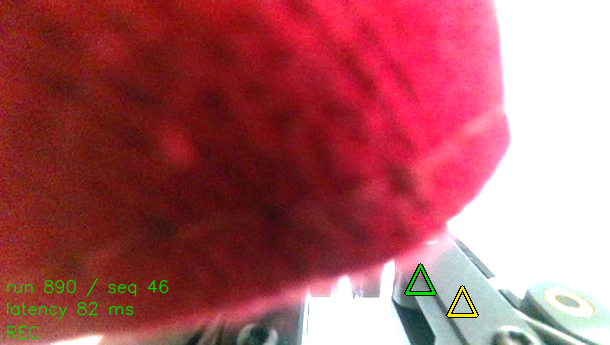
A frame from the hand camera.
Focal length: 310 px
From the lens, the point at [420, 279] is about 6.3cm away.
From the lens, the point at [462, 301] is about 5.4cm away.
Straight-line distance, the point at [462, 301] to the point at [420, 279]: 1.0cm.
